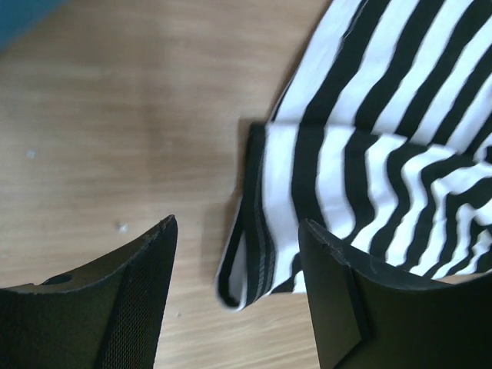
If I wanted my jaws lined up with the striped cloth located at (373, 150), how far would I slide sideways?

right 9.3 centimetres

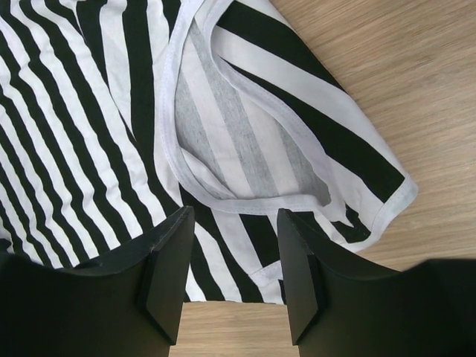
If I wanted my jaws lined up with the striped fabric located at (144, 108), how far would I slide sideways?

left 7.5 centimetres

